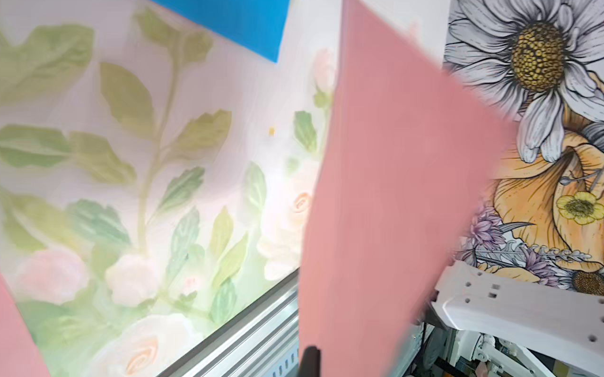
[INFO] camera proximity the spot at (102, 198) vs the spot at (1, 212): The spot at (1, 212).
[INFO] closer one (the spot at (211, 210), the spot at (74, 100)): The spot at (74, 100).
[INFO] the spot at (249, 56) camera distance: 10in.
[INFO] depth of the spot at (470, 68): 22in.
